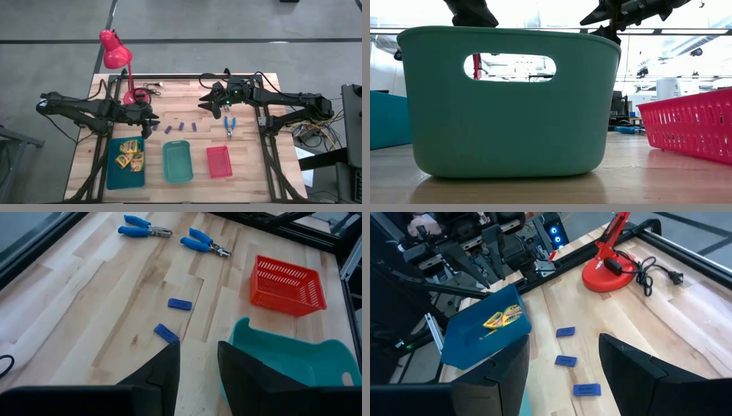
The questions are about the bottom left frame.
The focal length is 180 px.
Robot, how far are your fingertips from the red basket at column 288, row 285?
44.5 centimetres

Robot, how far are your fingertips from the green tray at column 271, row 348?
29.6 centimetres

